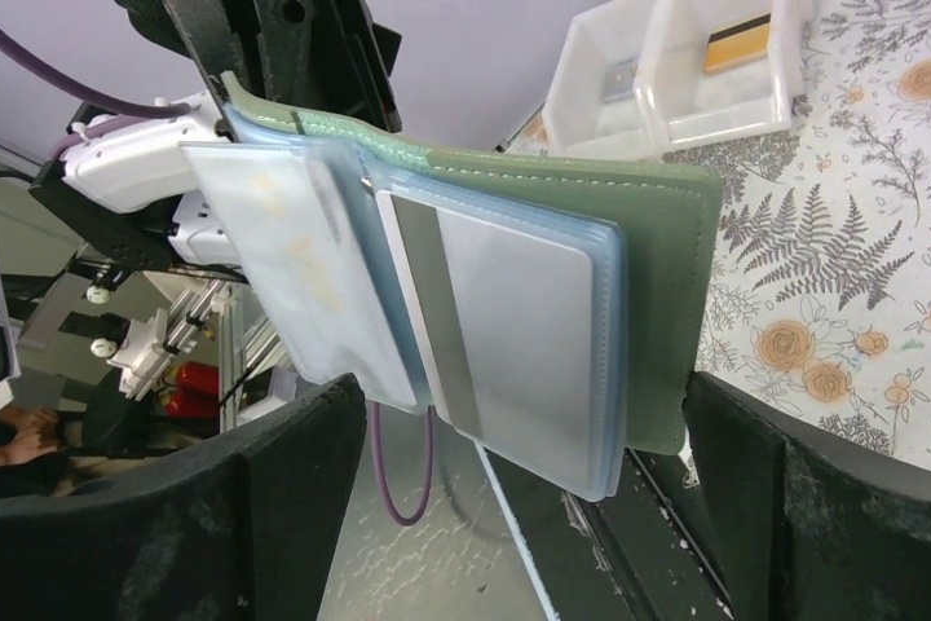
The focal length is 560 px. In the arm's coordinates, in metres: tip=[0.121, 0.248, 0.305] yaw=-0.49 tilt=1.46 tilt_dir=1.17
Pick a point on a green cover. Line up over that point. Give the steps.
Green cover: at (653, 197)
Where the gripper would land: (821, 543)
Offset right in the image ≈ 0.056 m (measured parallel to the ground, though from here the point appears left of the landing spot)
Offset up in the image ≈ 0.013 m
Image right, in the arm's axes = (cos(yaw), sin(yaw)) = (cos(-0.49), sin(-0.49)) = (0.882, -0.471)
Image up, in the arm's axes = (-sin(yaw), cos(yaw)) = (0.471, 0.882)
Move = offset right · image right + offset up · image up = 0.056 · (0.882, -0.471) + 0.013 · (0.471, 0.882) = (0.056, -0.015) m
Goal = tip + move = (0.121, 0.248) + (0.056, -0.015) = (0.177, 0.233) m
Distance to move = √(0.056² + (-0.015)²) = 0.058 m
Lined up already (within 0.02 m)? 0.058 ≥ 0.02, so no
